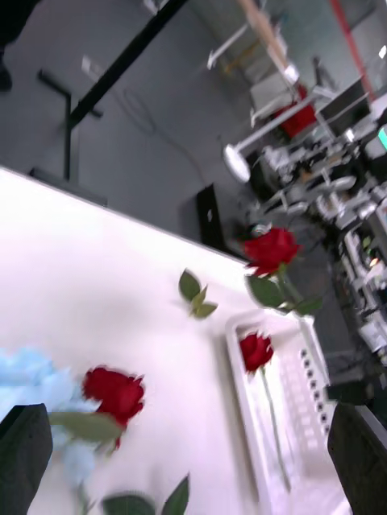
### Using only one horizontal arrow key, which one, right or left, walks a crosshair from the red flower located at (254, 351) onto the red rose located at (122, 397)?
left

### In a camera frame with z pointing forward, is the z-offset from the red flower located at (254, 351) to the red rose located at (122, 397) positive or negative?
negative

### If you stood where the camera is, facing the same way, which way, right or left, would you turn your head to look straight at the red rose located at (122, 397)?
left

